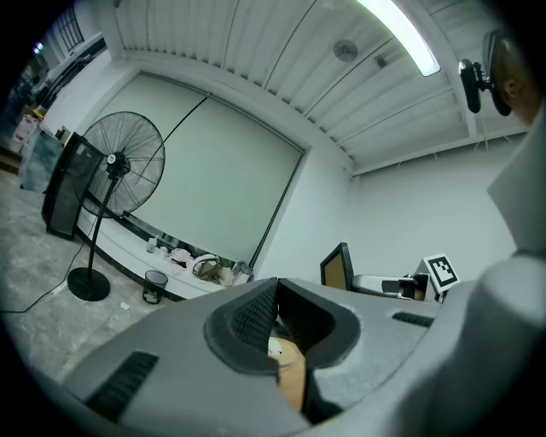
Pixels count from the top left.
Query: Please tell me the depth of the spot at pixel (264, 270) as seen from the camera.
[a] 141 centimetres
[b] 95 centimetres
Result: a
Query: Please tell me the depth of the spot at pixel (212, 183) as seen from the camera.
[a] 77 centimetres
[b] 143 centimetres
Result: b
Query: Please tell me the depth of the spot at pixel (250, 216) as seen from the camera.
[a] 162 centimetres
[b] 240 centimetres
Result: a
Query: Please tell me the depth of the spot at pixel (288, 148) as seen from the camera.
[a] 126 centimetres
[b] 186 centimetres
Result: b
